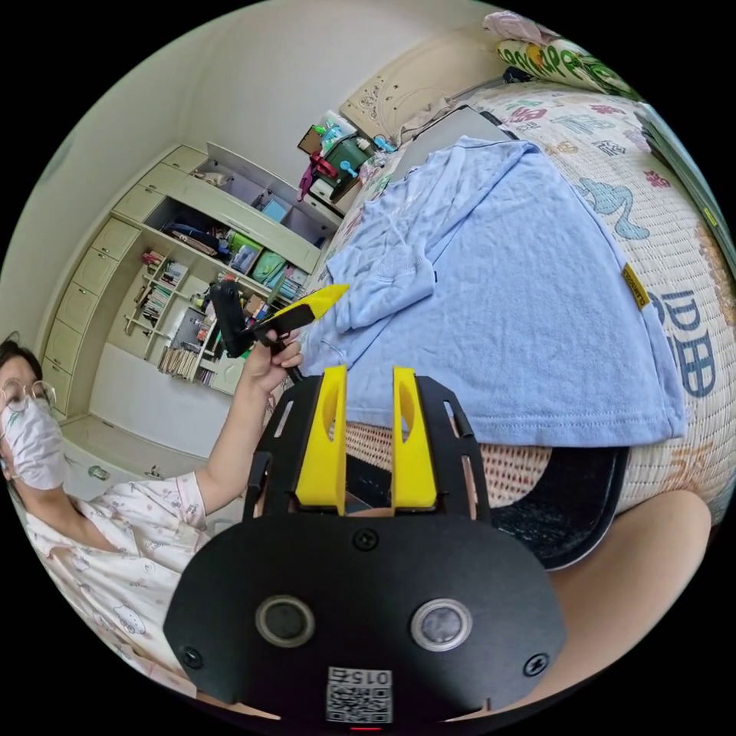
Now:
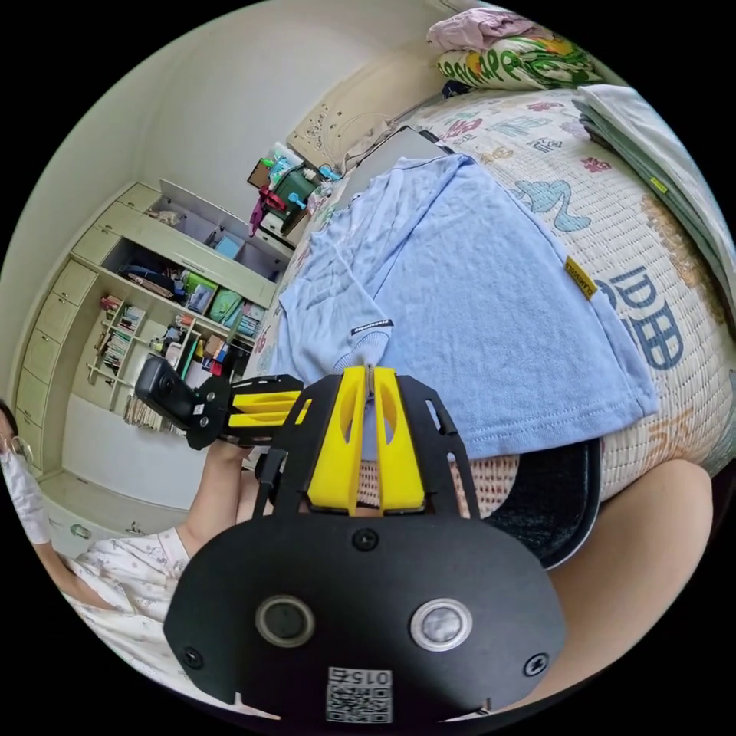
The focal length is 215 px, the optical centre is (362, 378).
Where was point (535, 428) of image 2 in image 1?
[573, 425]
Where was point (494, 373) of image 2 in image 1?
[542, 364]
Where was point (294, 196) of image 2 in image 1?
[345, 164]
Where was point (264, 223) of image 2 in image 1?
[313, 189]
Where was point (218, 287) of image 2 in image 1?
[263, 249]
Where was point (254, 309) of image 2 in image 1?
[297, 273]
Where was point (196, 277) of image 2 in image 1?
[241, 238]
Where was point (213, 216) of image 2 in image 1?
[261, 179]
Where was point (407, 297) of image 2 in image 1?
[462, 275]
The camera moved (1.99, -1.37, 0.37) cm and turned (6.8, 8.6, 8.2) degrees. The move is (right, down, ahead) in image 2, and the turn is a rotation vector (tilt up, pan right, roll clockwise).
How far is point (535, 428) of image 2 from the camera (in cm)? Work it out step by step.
Same point in image 1: (573, 425)
Lens distortion: too large to triangulate
Estimated depth ≈ 18.1 cm
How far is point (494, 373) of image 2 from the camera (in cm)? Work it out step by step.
Same point in image 1: (542, 364)
Lens distortion: too large to triangulate
Estimated depth ≈ 23.7 cm
